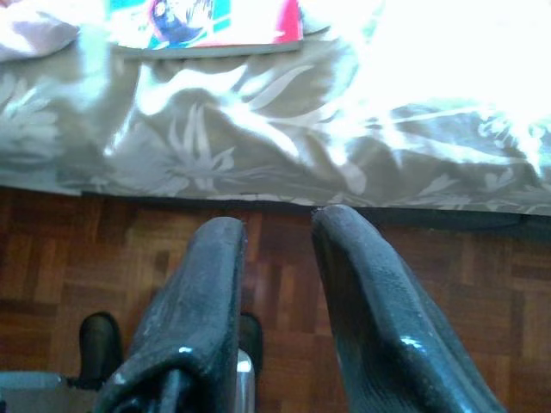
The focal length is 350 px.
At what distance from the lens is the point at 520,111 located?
1.102 feet

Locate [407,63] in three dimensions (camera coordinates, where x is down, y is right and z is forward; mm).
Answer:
(-132, 124, 323)

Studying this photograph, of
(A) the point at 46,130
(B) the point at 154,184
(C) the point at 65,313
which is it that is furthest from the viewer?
(C) the point at 65,313

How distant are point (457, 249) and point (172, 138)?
62.9 cm

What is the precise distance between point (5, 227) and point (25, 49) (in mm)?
562

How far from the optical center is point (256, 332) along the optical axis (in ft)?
2.205

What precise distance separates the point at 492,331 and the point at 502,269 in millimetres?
130

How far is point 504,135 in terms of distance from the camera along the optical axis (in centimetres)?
34.3

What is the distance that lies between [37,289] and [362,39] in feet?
2.442

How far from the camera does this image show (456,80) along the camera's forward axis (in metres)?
0.327

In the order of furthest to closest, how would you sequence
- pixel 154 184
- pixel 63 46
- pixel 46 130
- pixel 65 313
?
pixel 65 313, pixel 154 184, pixel 46 130, pixel 63 46

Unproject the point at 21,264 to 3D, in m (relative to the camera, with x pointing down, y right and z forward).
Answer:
(0.121, -0.510, 0.699)

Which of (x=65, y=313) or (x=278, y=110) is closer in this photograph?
(x=278, y=110)

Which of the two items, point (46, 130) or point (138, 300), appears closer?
point (46, 130)

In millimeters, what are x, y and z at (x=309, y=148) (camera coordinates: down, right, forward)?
(-56, 34, 345)

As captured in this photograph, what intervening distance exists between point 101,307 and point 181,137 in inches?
20.01

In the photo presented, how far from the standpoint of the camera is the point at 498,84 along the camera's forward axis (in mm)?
331

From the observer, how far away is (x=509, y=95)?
333 millimetres

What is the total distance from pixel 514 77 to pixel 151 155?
0.372 m

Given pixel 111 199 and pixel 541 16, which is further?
pixel 111 199

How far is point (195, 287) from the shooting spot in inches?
2.45

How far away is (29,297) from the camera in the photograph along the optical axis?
69.2cm

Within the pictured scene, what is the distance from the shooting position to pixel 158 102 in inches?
12.46
